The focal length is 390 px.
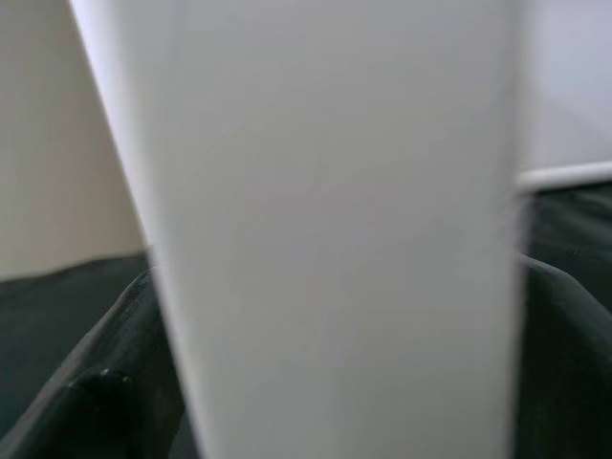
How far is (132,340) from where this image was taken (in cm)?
6.0

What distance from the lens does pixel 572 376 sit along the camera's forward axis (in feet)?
0.206

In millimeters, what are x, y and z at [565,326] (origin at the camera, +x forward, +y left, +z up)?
(63, -43, -17)

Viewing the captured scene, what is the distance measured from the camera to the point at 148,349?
0.061 meters

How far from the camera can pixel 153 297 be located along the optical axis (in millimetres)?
66

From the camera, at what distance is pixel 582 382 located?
0.061 metres

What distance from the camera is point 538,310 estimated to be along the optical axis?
0.223ft

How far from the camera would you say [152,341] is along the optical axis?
0.062 meters

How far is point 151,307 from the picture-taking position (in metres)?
0.064

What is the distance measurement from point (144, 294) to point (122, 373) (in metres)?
0.014

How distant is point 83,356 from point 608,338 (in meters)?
0.081

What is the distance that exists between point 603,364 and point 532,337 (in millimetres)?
12

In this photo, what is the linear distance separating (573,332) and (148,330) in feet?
0.225

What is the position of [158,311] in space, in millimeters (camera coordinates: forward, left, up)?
(64, 25, -15)

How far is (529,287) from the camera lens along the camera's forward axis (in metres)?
0.070

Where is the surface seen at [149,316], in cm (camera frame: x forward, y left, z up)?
(6.3, 2.6, -1.5)
